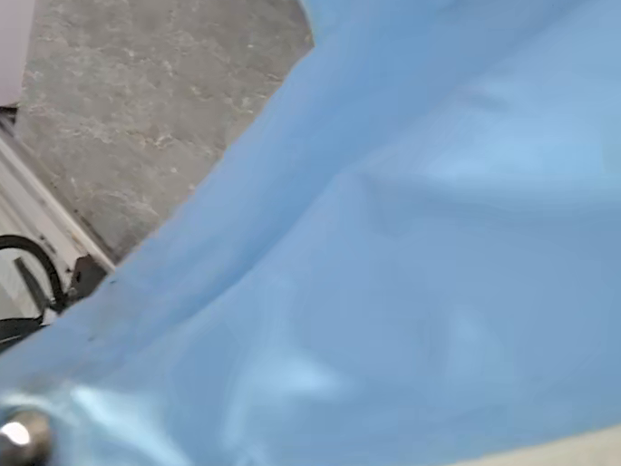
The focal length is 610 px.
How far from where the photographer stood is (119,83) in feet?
1.506

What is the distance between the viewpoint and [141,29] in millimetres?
437

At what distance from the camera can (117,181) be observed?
47.2 cm

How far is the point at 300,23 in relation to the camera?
35.2 centimetres

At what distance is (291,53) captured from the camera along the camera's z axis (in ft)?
1.174

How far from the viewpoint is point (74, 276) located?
0.503 meters

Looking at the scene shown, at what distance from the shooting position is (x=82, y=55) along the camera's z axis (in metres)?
0.484

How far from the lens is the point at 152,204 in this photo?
1.467 feet

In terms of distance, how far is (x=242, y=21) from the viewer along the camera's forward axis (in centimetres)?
37.8
